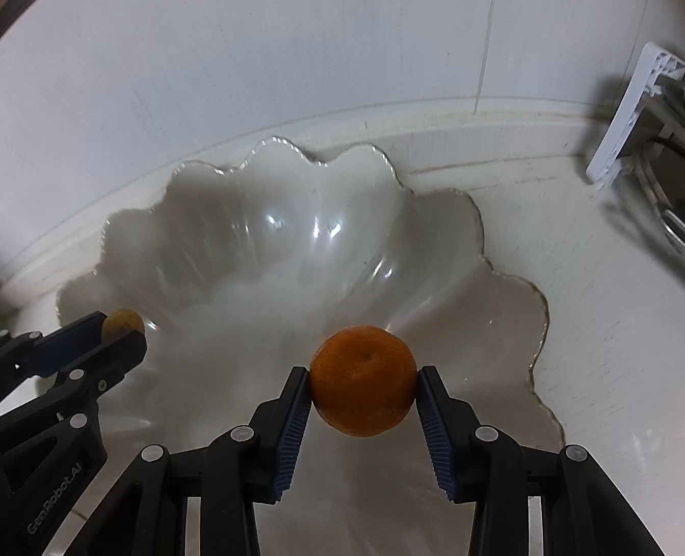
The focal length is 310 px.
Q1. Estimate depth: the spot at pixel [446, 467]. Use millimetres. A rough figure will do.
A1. about 65mm

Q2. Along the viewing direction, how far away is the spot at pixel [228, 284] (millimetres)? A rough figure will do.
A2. about 207mm

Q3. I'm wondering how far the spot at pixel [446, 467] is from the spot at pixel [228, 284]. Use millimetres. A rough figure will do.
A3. about 181mm

